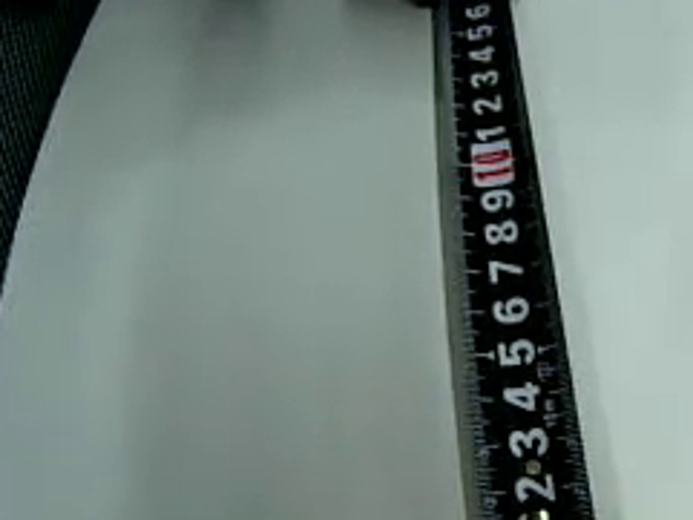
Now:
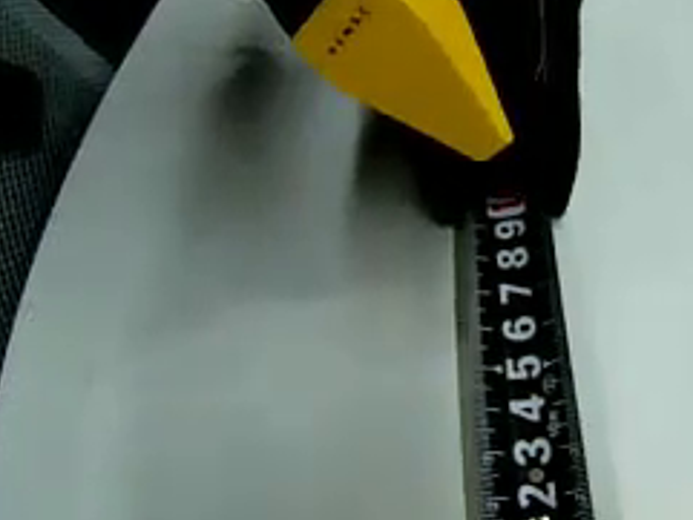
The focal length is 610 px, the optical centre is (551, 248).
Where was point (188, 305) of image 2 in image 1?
[197, 108]
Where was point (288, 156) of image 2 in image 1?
out of view
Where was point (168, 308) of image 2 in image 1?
[179, 113]
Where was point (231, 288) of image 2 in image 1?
[235, 89]
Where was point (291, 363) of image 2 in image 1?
[285, 135]
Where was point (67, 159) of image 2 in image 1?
[83, 28]
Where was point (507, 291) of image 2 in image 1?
[465, 52]
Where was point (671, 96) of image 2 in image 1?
out of view
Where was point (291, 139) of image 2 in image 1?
out of view
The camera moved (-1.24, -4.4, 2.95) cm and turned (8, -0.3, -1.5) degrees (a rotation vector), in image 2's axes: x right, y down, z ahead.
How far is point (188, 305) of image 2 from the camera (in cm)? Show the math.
Match in image 1: (197, 108)
Lens distortion: too large to triangulate
Depth by eye ≈ 16.2 cm
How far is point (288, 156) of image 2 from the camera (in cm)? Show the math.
Match in image 1: out of view, so can't triangulate
Depth by eye ≈ 19.5 cm
